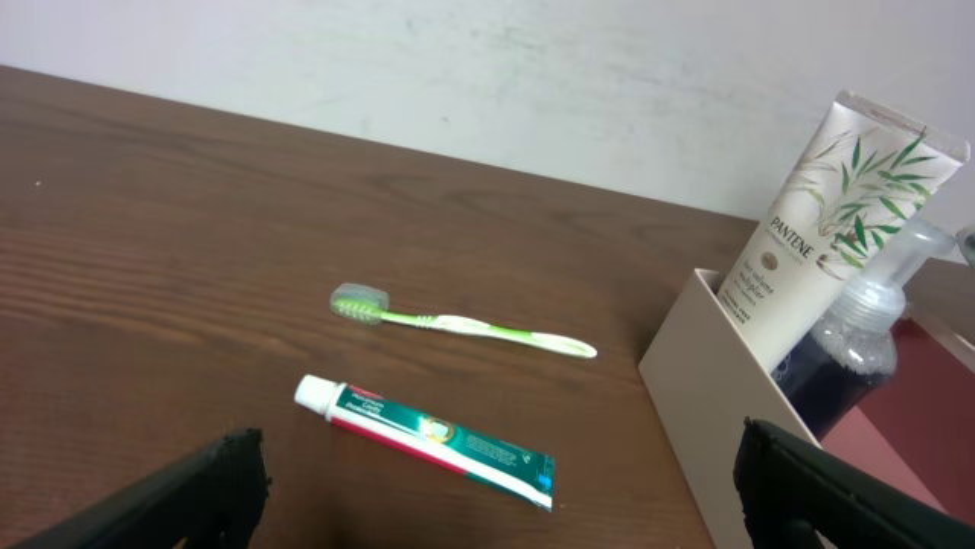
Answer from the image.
Ignoring left-right and up-down, how far ahead of the fingers along the approach axis is the bottle at (841, 363), in mm? Return JSON.
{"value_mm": 139}
If the end effector should aim straight at the tube at (878, 160), what in-plane move is needed, in mm? Return JSON. Use signs: + is right and down.
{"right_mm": 174, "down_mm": -22}
how far till the fingertips are even with the toothbrush at (360, 302)
(in mm) Return JSON.
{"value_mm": 220}
Teleop check — nudging the hand 110 millimeters forward, would it still be short of the tube at (878, 160)? Return JSON.
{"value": true}
Relative to my fingertips, how far to the side is the bottle at (841, 363), in mm? Return JSON. Positive means right.
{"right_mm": 182}
